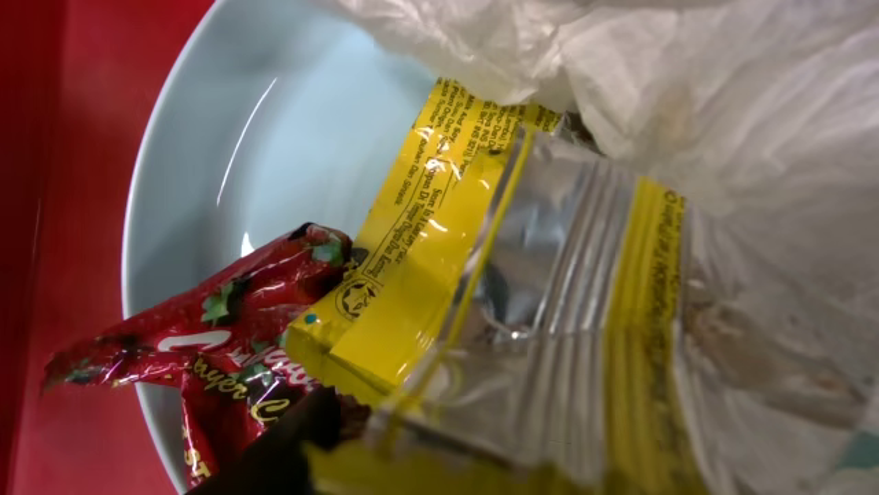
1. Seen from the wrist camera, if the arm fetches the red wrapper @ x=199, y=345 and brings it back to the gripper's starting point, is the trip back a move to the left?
No
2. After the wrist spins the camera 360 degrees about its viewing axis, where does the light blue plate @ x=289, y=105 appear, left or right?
Left
